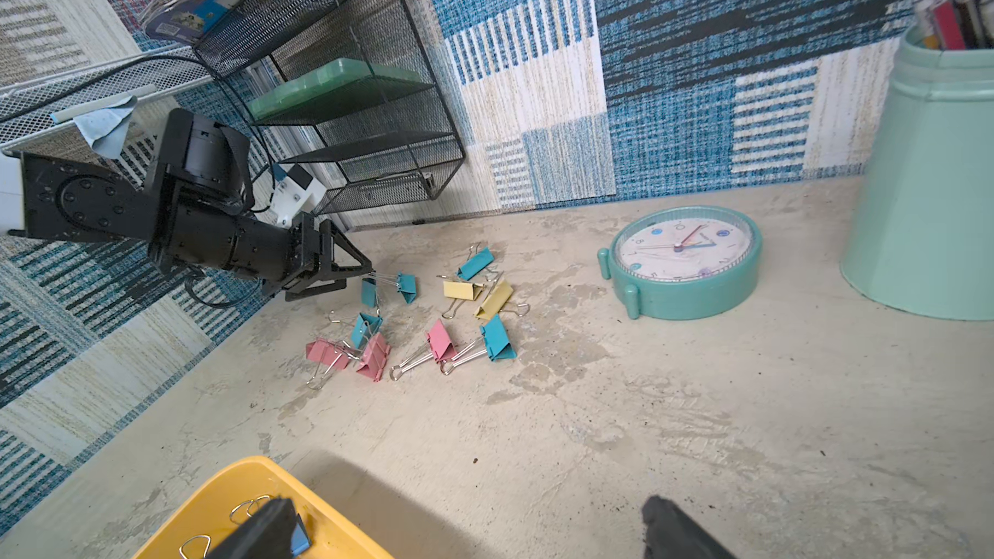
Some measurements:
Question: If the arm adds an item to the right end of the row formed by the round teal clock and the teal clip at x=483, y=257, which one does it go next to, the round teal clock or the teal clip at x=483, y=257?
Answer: the round teal clock

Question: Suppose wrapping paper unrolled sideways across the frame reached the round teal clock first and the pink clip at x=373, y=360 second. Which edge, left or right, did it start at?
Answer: right

